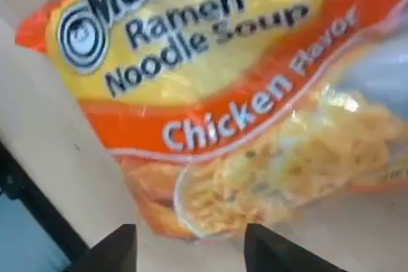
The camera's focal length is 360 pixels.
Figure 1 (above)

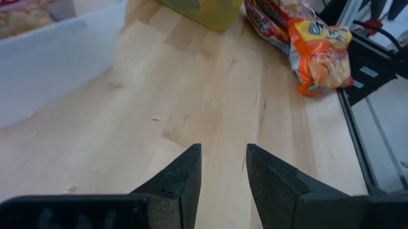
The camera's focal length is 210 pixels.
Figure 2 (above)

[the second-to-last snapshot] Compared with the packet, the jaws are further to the left in the image.
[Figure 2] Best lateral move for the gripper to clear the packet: left.
